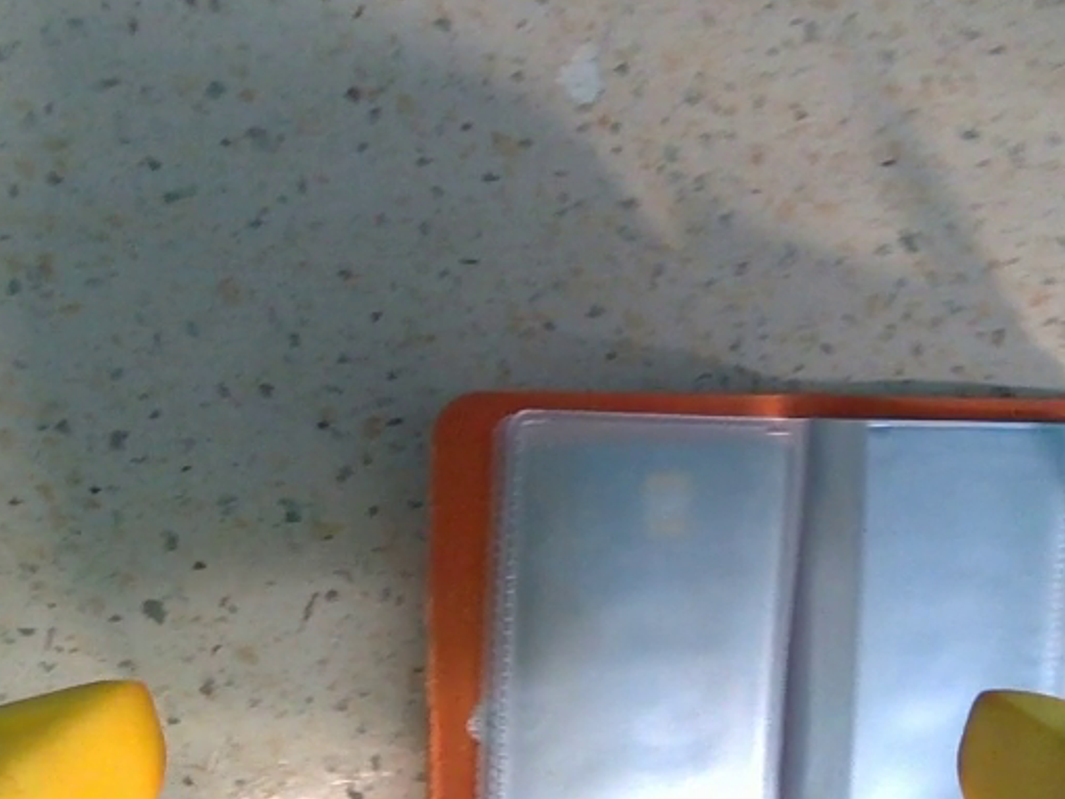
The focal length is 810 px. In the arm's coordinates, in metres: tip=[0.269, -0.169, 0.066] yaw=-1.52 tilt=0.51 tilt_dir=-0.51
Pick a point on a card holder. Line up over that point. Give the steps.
Card holder: pixel (776, 643)
Spot straight below the gripper: (496, 642)
Error right in the image ~ 0.053 m
Error up in the image ~ -0.006 m
Image right, in the arm's axes = (cos(yaw), sin(yaw)) = (cos(-1.52), sin(-1.52)) = (0.051, -0.999)
Image up, in the arm's axes = (-sin(yaw), cos(yaw)) = (0.999, 0.051)
Move = error right * image right + error up * image up = 0.053 * (0.051, -0.999) + (-0.006) * (0.999, 0.051) = (-0.003, -0.053) m
Goal = tip + move = (0.269, -0.169) + (-0.003, -0.053) = (0.266, -0.222) m
Length of the move = sqrt((-0.003)**2 + (-0.053)**2) = 0.053 m
Lined up to begin with (within 0.02 m)? 0.053 >= 0.02, so no
